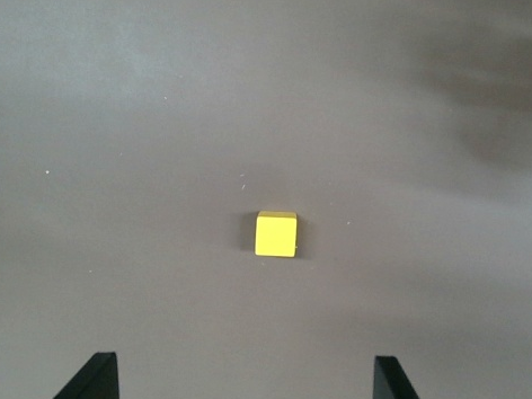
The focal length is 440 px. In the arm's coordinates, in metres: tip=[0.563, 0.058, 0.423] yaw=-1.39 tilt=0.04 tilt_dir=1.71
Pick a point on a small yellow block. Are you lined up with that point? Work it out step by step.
Small yellow block: pixel (274, 225)
Where the gripper would land: (279, 220)
Error right in the picture: about -0.006 m
Error up in the picture: about -0.007 m
Picture right, in the arm's axes = (cos(yaw), sin(yaw)) = (cos(-1.39), sin(-1.39)) = (0.180, -0.984)
Picture up, in the arm's axes = (-sin(yaw), cos(yaw)) = (0.984, 0.180)
Move = error right * picture right + error up * picture up = -0.006 * (0.180, -0.984) + (-0.007) * (0.984, 0.180) = (-0.008, 0.005) m
Target = tip + move = (0.563, 0.058) + (-0.008, 0.005) = (0.555, 0.063) m
Distance to move = sqrt((-0.008)^2 + 0.005^2) = 0.009 m
Lined up (within 0.02 m)? 0.009 < 0.02, so yes
